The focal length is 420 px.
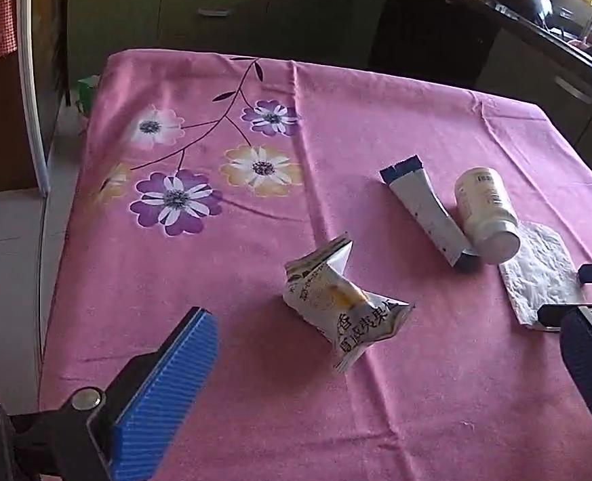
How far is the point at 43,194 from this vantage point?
1.21m

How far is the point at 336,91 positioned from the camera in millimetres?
470

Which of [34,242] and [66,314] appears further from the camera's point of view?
[34,242]

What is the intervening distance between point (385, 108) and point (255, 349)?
353mm

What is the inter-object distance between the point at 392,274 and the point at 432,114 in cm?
28.9

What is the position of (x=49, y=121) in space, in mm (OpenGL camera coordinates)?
(-918, 386, -1278)

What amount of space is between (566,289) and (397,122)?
26.9cm

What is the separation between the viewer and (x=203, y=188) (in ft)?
1.08

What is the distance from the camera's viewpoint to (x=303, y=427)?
20.9 cm

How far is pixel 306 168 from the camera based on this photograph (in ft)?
1.21

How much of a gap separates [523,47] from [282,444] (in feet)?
3.79

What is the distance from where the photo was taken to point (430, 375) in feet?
0.79

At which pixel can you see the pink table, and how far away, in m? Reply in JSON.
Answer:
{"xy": [270, 465], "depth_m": 0.192}

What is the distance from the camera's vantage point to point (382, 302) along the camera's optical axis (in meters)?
0.23

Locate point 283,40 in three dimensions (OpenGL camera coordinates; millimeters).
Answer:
(-88, 883, -1717)

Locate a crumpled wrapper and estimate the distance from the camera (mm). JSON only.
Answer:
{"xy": [341, 295], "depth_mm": 228}

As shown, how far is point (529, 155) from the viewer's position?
0.48m

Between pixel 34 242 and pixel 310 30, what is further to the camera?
pixel 310 30

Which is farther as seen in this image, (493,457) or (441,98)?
(441,98)
